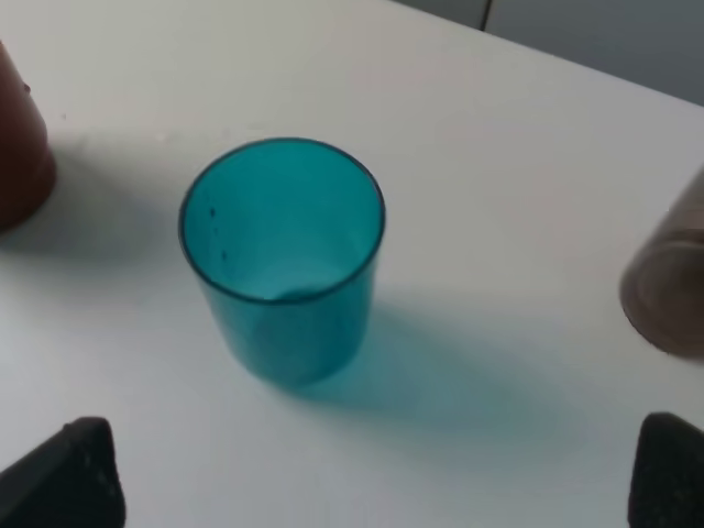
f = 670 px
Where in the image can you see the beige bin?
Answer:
I'd need a view that shows the beige bin, and this one doesn't.
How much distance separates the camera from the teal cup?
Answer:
~334 mm
